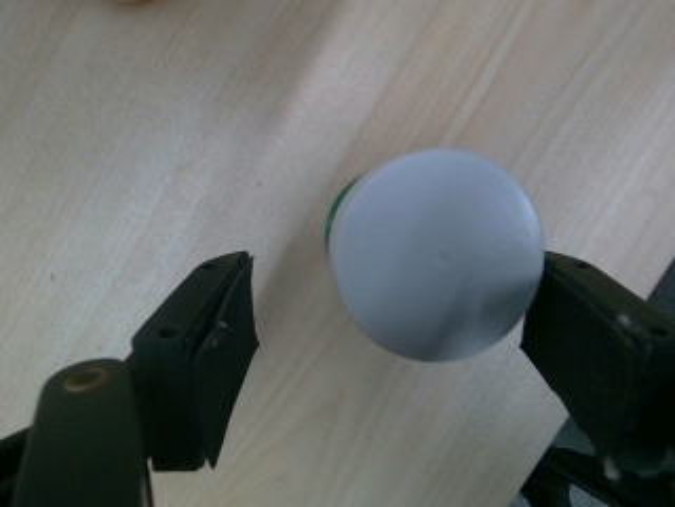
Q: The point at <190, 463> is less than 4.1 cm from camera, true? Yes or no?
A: no
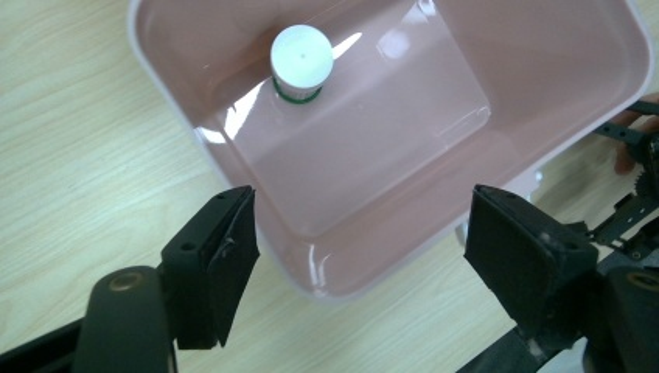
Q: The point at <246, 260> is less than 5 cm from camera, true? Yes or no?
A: no
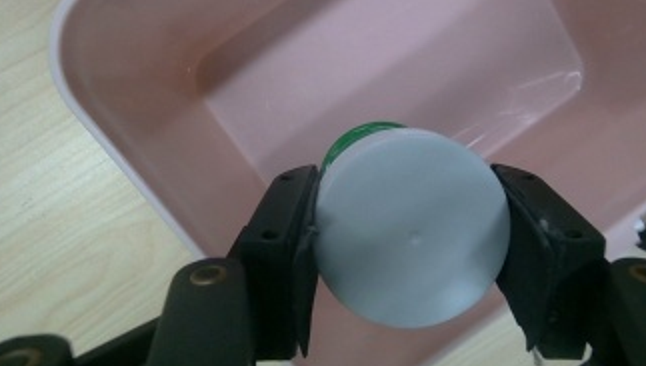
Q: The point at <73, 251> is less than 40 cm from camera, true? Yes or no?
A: yes
